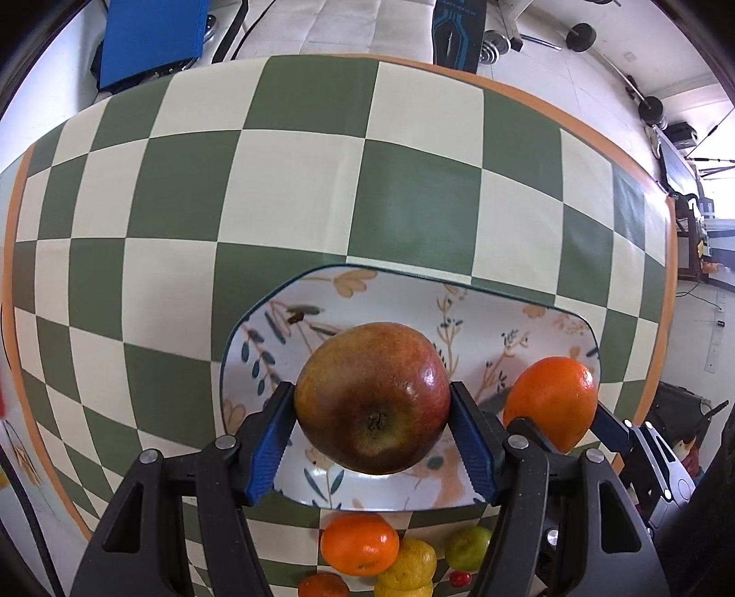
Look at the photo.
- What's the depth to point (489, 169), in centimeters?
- 16.2 centimeters
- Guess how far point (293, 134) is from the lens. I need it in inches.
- 5.7 inches
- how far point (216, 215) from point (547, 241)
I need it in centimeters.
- 22.8 centimeters
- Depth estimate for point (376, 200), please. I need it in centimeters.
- 15.7 centimeters
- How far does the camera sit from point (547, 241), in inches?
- 6.9 inches
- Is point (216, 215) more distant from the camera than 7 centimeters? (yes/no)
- Yes
